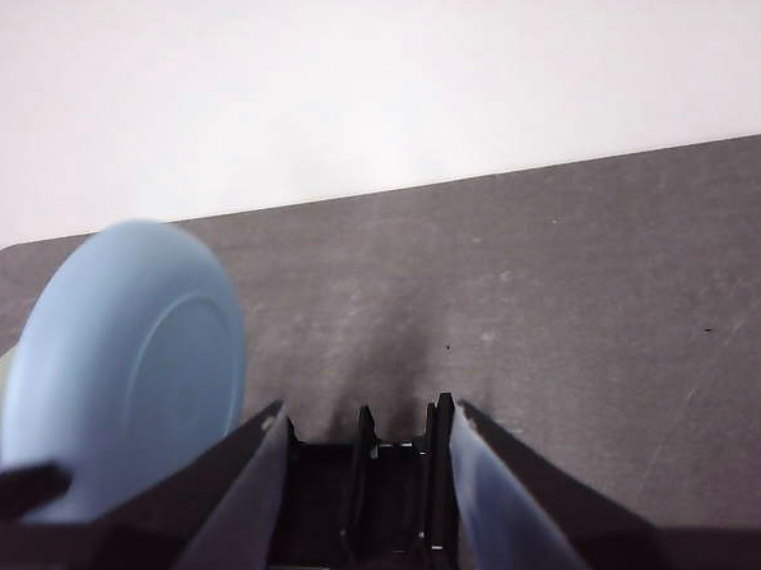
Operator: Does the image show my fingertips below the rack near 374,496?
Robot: No
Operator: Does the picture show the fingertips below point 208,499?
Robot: No
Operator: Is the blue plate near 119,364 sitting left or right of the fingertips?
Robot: Left
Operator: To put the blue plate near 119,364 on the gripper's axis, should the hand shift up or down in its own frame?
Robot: Down
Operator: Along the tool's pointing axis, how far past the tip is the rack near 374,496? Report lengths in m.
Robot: About 0.262 m
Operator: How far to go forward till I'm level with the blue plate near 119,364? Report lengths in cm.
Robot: About 13.7 cm
